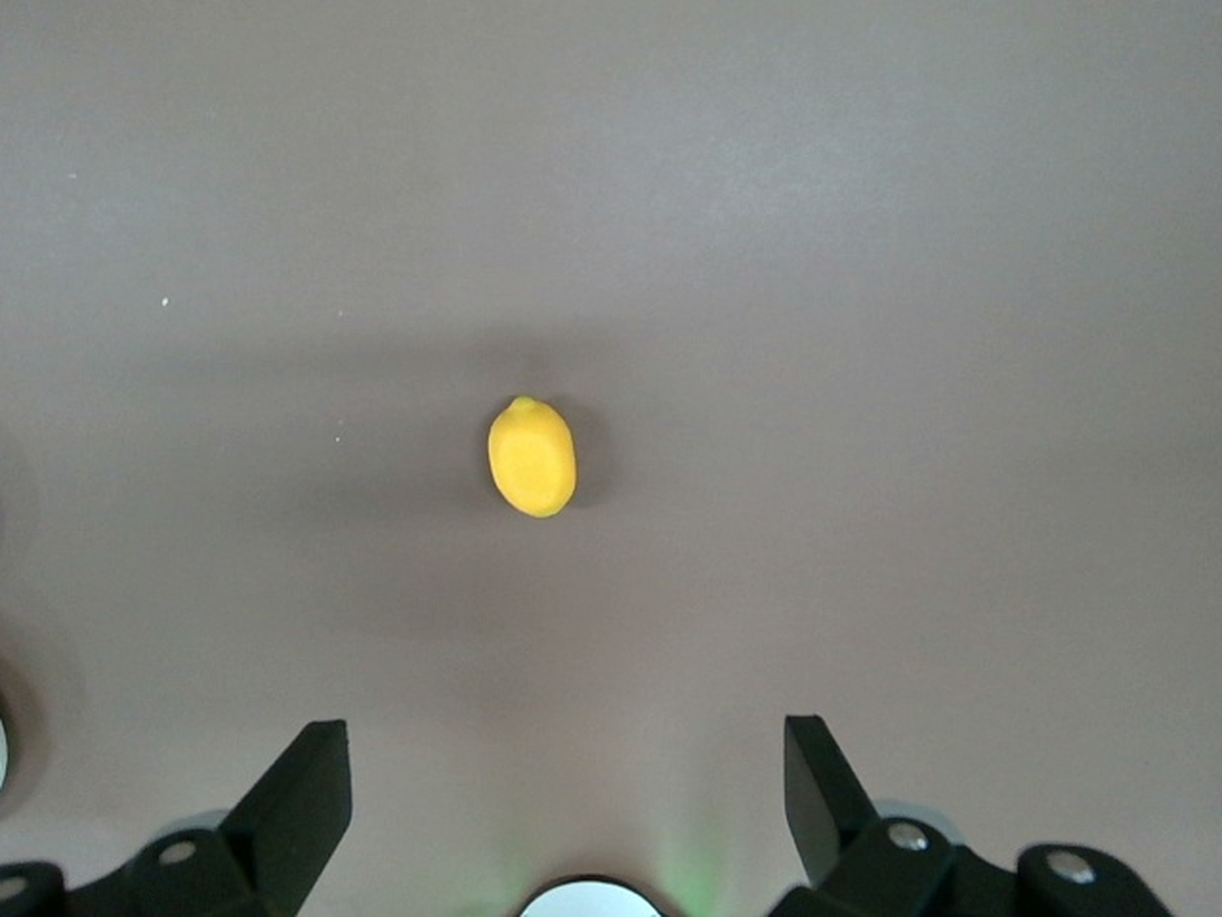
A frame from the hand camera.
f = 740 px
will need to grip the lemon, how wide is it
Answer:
6 centimeters
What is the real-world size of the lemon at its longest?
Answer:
9 centimeters
